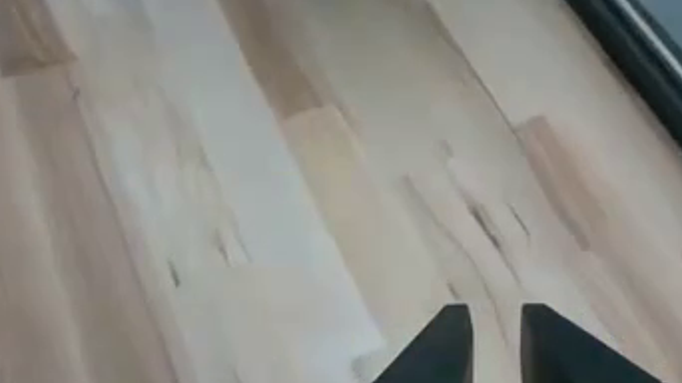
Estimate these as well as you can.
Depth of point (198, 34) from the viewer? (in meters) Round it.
0.42 m

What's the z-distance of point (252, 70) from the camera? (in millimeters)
409 mm

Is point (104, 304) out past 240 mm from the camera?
Yep

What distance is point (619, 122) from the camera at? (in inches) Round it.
16 in

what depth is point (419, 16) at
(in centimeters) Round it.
44 cm

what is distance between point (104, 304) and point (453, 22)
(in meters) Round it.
0.28 m

